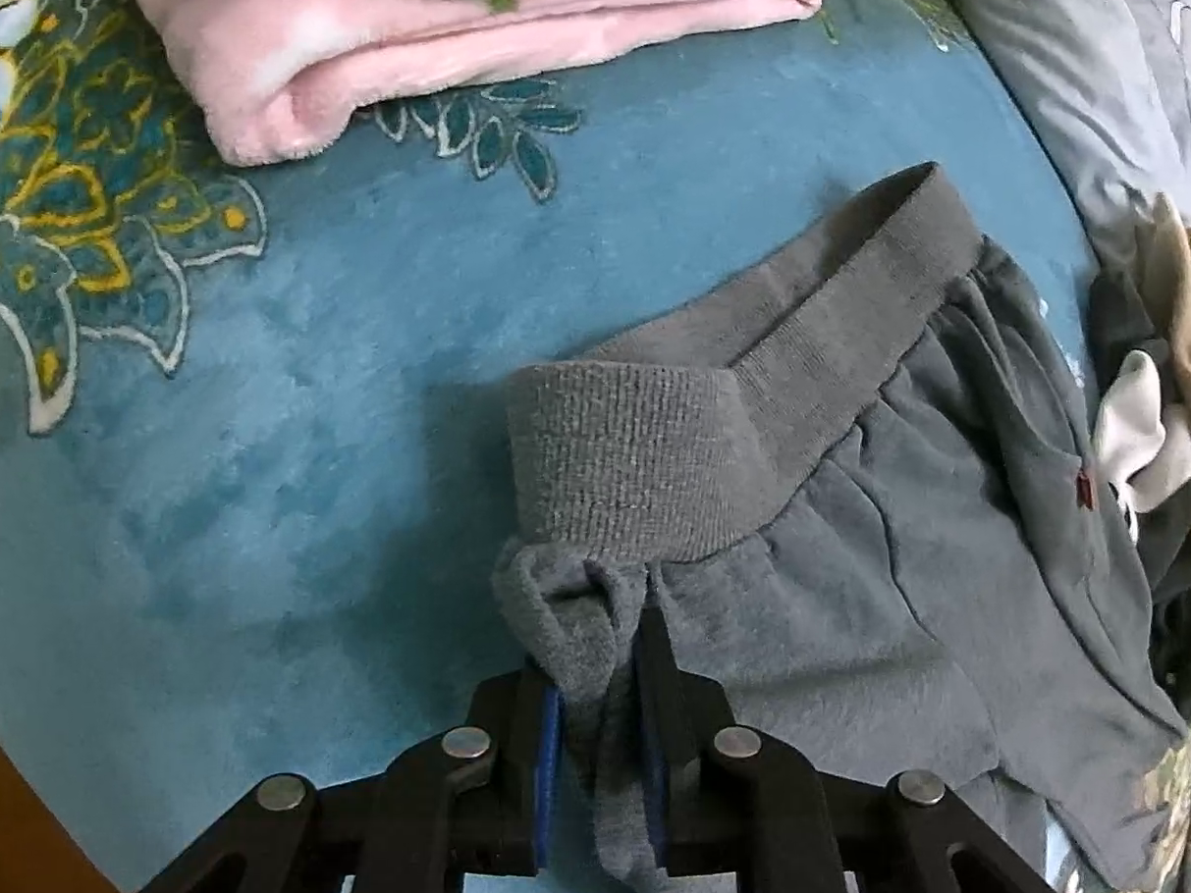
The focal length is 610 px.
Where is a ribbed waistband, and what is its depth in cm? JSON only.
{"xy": [654, 446], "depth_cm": 14.5}
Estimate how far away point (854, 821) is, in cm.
6.3
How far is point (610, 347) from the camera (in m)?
0.180
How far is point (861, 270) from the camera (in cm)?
20.5
